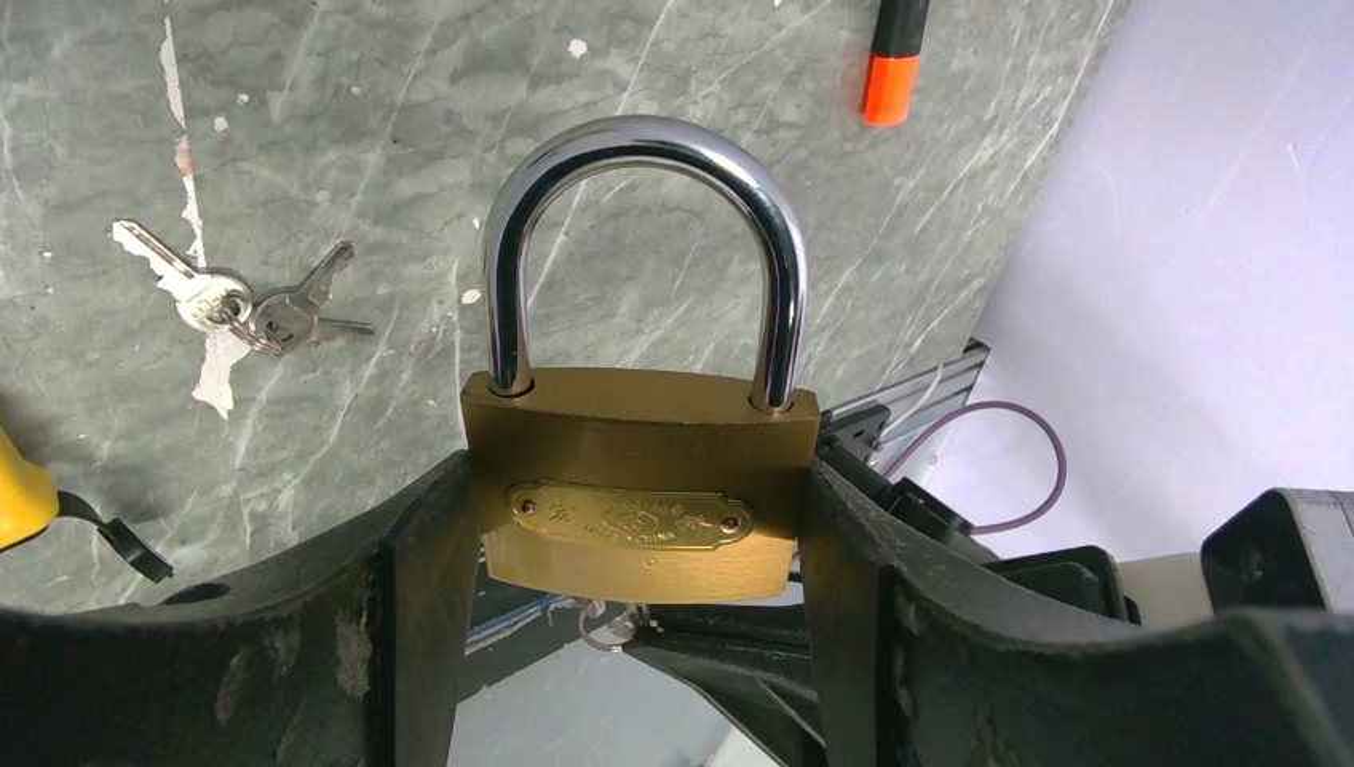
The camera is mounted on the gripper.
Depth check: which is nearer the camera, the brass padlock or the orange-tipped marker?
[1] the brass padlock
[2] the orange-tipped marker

[1] the brass padlock

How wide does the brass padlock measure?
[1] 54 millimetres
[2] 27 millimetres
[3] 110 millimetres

[1] 54 millimetres

